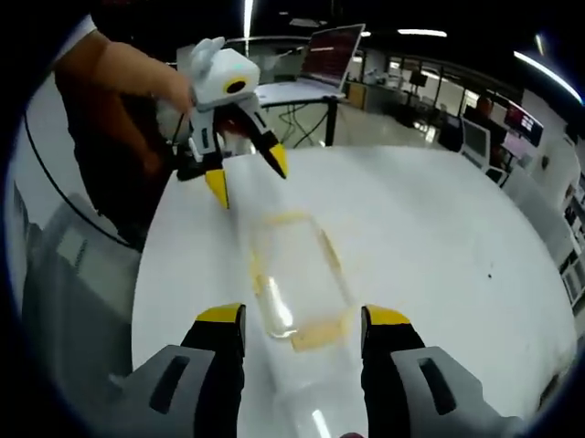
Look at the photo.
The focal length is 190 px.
Looking through the camera, the point at (405, 133) is about 3151 mm away.
Of the two, the point at (299, 214) and the point at (340, 96), the farther is the point at (340, 96).
Seen from the camera, the point at (288, 335) lies at a depth of 184 mm.
The point at (334, 370) lies at a distance from the point at (299, 214) of about 236 mm.
